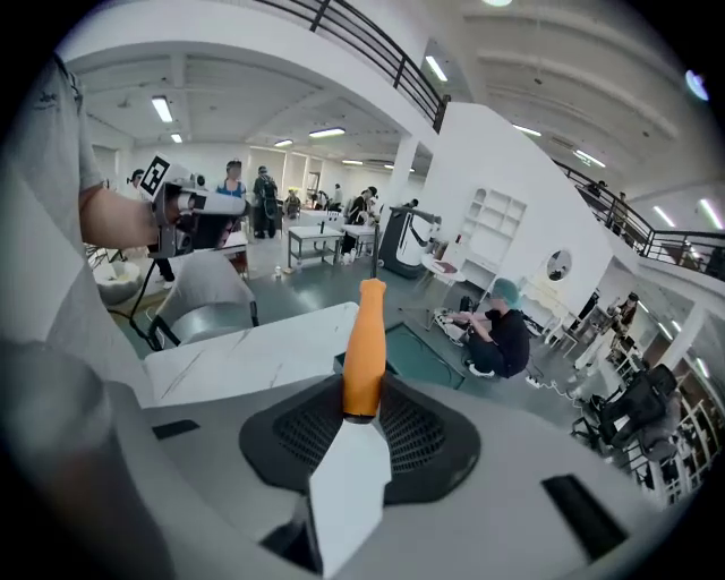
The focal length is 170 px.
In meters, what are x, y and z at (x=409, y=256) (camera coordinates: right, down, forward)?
(0.722, -0.538, 2.604)

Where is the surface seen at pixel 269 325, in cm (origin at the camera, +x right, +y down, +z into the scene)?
(-27.6, 10.2, 46.0)

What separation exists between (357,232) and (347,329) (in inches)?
99.40

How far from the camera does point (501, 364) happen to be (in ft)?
3.651

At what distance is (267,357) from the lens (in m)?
0.381

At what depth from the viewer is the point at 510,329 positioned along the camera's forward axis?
1.071m

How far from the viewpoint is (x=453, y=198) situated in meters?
2.854

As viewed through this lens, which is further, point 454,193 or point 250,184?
point 250,184

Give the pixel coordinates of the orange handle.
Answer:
(365, 346)

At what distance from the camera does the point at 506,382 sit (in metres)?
1.318

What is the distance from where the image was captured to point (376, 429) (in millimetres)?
304

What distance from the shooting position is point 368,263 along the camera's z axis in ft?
9.843

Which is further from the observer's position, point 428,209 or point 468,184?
point 428,209

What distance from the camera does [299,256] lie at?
214.3cm

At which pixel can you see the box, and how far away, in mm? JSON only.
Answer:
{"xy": [414, 357], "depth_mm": 413}

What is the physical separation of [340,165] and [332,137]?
171.3 centimetres

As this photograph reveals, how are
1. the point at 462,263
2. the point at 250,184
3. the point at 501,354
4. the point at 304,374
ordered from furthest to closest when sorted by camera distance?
the point at 250,184 > the point at 462,263 > the point at 501,354 > the point at 304,374

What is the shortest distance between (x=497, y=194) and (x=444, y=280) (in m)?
1.852

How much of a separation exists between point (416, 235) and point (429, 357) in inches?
92.57
